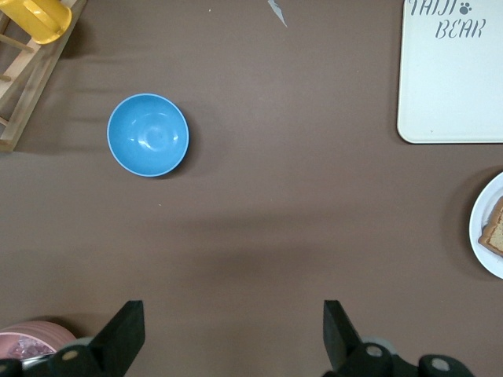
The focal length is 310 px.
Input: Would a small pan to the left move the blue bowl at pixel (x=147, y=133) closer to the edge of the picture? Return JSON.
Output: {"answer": "no"}
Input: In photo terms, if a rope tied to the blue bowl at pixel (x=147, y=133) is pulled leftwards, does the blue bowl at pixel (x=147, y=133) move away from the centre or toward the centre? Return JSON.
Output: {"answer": "away from the centre"}
